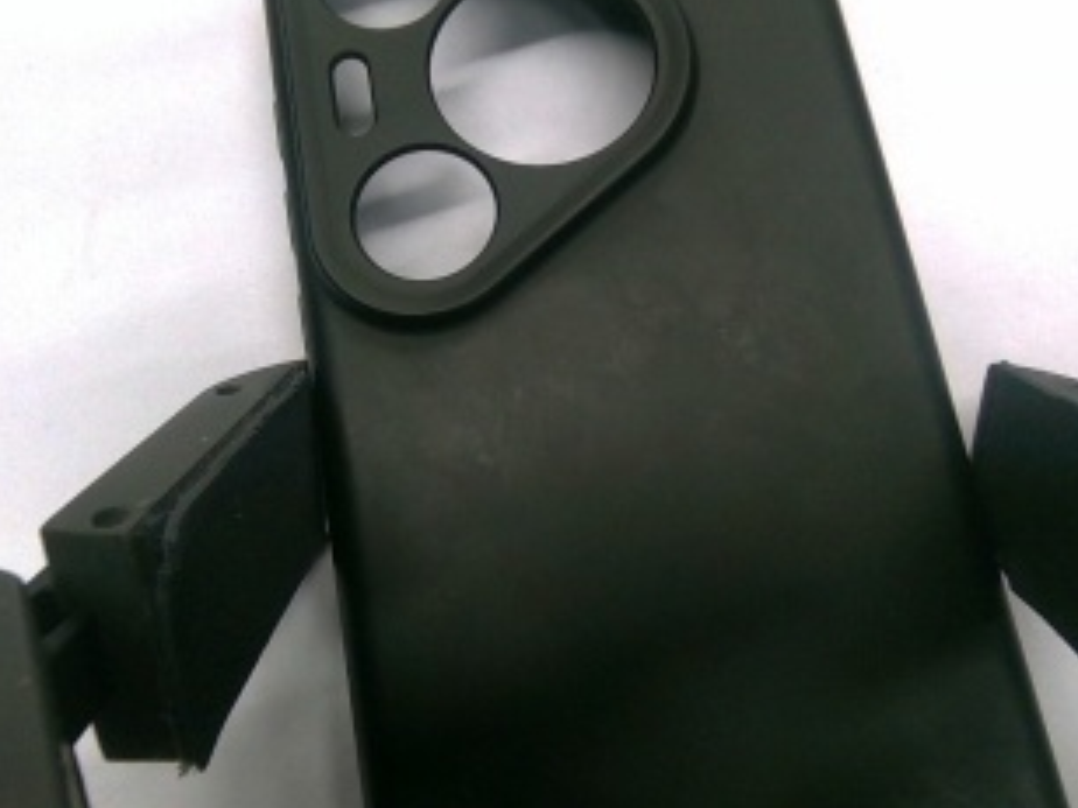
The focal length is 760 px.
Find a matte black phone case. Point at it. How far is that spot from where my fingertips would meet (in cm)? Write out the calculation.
Where the fingertips would meet: at (631, 405), depth ≈ 11.2 cm
Matte black phone case: at (673, 610), depth ≈ 8.0 cm
Forward = object depth - fingertip depth = 8.0 - 11.2 = -3.2 cm
Right of the fingertips ≈ 0.2 cm
Down from the fingertips ≈ 2.1 cm
Total distance = √(forward² + right² + down²) = √((-3.2)² + 0.2² + 2.1²) = 3.8 cm
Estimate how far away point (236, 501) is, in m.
0.068
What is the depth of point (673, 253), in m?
0.087
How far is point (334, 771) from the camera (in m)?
0.092
